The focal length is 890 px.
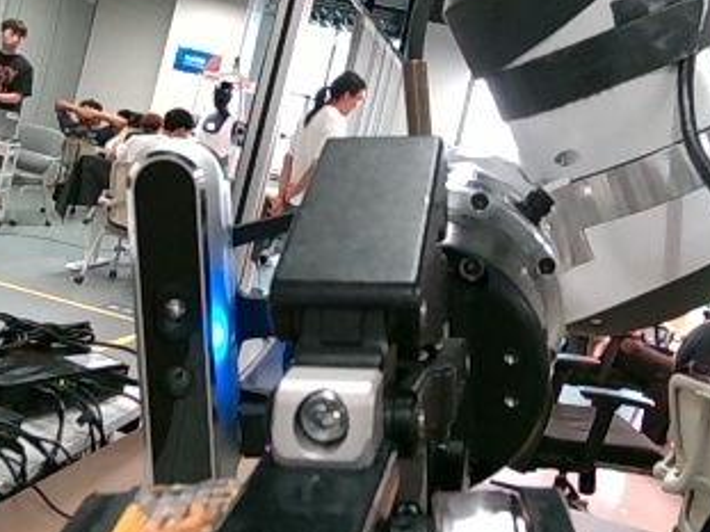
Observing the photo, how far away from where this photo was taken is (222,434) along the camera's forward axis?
195 mm

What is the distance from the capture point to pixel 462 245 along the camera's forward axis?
0.244 metres

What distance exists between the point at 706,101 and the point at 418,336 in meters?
0.184

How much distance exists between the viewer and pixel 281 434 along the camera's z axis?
5.53 inches

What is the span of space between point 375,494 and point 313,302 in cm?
3.3

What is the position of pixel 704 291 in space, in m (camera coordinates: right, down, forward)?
(0.120, 0.008, 0.302)

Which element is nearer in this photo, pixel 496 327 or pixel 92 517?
pixel 92 517

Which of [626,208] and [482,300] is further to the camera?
[626,208]

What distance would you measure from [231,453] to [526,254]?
10.3cm

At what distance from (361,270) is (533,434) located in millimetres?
118

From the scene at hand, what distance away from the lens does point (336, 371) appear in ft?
0.470

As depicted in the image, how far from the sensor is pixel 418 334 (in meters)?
0.153

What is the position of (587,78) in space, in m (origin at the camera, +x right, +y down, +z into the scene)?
(0.078, -0.063, 0.289)

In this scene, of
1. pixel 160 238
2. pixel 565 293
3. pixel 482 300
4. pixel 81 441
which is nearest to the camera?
pixel 160 238

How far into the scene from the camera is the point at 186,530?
14.0 cm

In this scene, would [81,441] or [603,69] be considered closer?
[603,69]

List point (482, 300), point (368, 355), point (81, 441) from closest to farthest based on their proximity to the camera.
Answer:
point (368, 355)
point (482, 300)
point (81, 441)

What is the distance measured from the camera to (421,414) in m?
0.156

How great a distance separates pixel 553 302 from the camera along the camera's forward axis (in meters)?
0.266

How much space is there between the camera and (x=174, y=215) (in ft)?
0.621

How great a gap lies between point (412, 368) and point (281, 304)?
26 millimetres

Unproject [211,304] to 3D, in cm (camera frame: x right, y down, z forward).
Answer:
(-3.1, 0.8, 19.3)
